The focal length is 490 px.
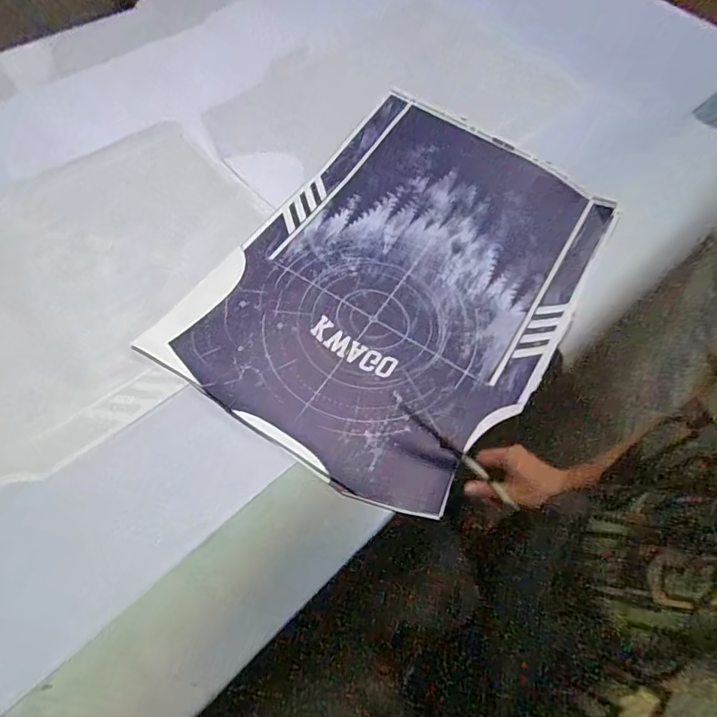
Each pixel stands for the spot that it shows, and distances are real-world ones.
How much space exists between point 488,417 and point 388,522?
20.2cm

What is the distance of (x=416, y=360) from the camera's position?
722 millimetres

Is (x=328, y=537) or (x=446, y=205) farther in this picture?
(x=446, y=205)

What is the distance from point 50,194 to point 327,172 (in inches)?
18.93

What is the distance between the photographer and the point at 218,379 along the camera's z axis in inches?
26.76

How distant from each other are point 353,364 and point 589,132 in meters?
0.97

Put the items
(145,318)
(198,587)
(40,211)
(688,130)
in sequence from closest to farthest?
(198,587) < (145,318) < (40,211) < (688,130)

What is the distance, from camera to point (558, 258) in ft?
2.78

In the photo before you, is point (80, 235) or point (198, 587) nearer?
point (198, 587)

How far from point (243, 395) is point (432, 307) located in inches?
12.65

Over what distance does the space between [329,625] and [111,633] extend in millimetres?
244

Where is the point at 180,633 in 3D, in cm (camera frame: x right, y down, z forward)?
(-20.3, 31.4, 55.5)

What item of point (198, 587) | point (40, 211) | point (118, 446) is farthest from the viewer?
point (40, 211)

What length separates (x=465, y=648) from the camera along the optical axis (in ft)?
1.89

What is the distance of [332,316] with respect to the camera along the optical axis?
2.446 feet

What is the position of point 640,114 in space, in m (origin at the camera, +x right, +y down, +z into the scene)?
(0.638, -0.553, 1.100)

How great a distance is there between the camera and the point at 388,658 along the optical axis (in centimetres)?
57.7

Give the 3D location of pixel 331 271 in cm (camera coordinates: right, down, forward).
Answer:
(-4.4, -14.1, 78.6)

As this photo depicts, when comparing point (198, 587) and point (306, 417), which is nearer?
point (198, 587)

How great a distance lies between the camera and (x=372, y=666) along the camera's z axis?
22.55 inches

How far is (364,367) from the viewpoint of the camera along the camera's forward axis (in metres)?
0.71

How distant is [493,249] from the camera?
821 mm

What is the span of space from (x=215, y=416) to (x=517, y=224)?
59.9cm
